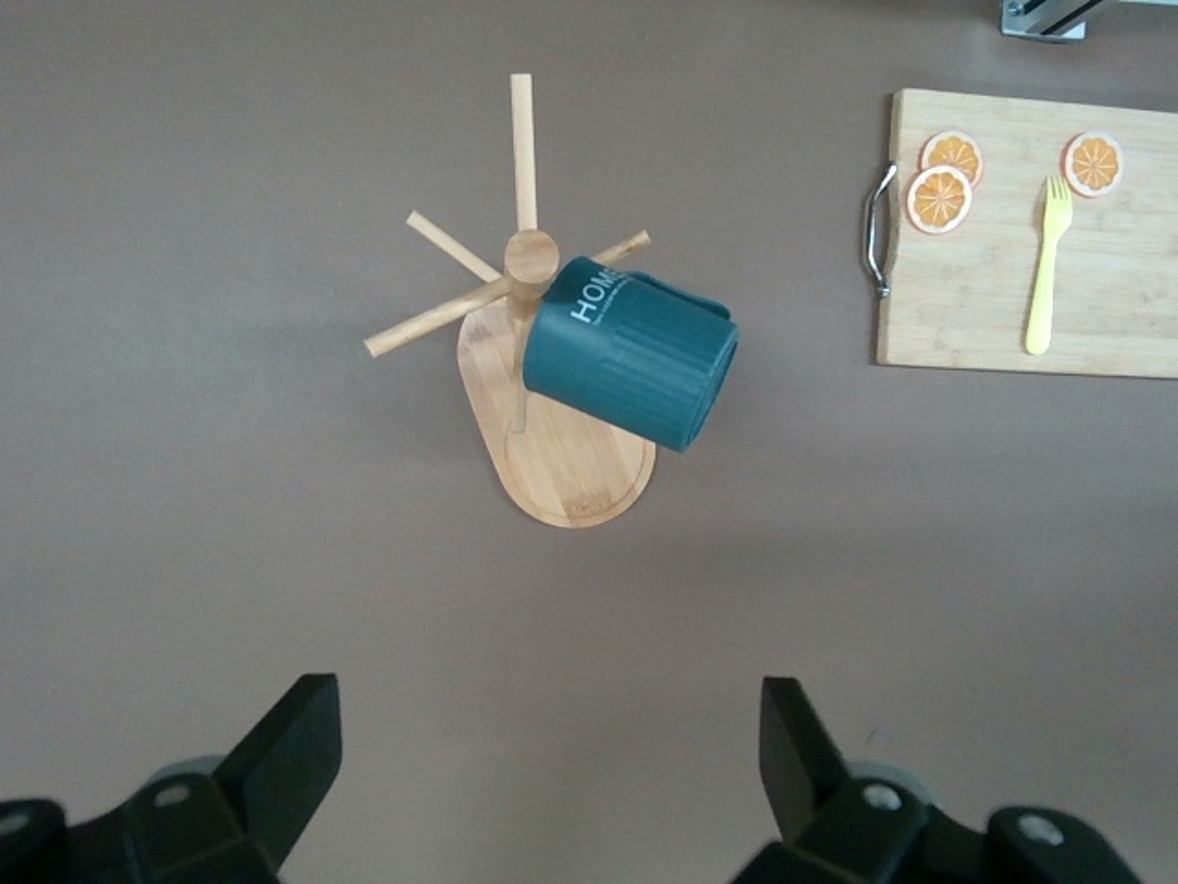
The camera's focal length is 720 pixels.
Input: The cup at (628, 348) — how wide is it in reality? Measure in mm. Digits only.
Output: 102
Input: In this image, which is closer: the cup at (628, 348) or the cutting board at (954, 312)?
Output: cup
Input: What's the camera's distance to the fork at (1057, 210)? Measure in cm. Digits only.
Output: 63.4
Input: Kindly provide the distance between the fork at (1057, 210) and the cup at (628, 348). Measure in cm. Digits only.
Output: 50.9
